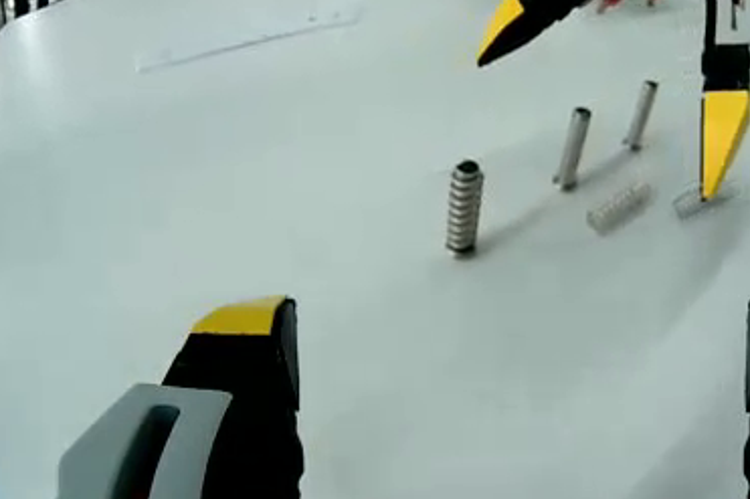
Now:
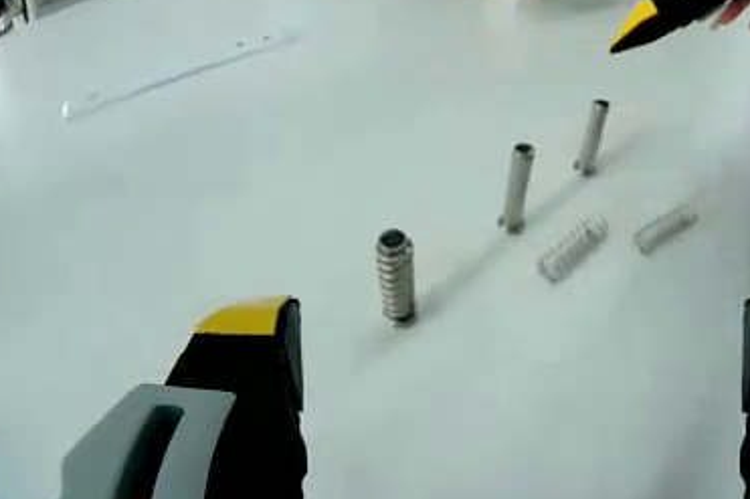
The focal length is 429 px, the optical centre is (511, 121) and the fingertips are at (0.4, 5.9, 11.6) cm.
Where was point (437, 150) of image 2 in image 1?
[499, 117]
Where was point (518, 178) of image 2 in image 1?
[574, 140]
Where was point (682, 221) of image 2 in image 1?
[719, 196]
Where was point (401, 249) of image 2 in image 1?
[475, 176]
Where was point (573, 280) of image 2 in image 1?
[618, 236]
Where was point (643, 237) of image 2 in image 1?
[681, 205]
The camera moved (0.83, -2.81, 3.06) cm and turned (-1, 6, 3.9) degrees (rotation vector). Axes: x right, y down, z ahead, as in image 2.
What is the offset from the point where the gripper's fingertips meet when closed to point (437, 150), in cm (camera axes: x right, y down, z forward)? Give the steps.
In image 1: (499, 117)
Lens distortion: small
Without the rotation = (499, 117) rotated by (1, -6, -3.9) degrees = (453, 112)
Shift in y = 112 - 150 = -38 px
Pixels from centre = 112 - 121 = -9 px
Depth = (focal length * move down - pixels from centre * move ahead) / shift = (429 * (-2.81) - (-9) * 3.06) / (-38) = (-1205.49 - (-27.54)) / (-38) = -1177.95 / (-38) = 31.0 cm
Right of the camera = (x - centre x) * depth / focal length = (437 - 511) * 31.0 / 429 = -5.3 cm
Down from the camera = (y - centre y) * depth / focal length = (150 - 121) * 31.0 / 429 = 2.1 cm
Offset = (right, down, depth) - fingertips = (-5.3, 2.1, 31.0) - (0.4, 5.9, 11.6) = (-5.7, -3.8, 19.4) cm
Would closing now pinch that exact spot? no
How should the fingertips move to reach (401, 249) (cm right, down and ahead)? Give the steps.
In image 1: (475, 176)
Lens distortion: too large to triangulate
Depth ~ 16.3 cm
Right of the camera ~ -4.4 cm
Down from the camera ~ 5.2 cm
Offset = (right, down, depth) - fingertips = (-4.4, 5.2, 16.3) - (0.4, 5.9, 11.6) = (-4.8, -0.7, 4.7) cm
Would closing now pinch that exact spot? no
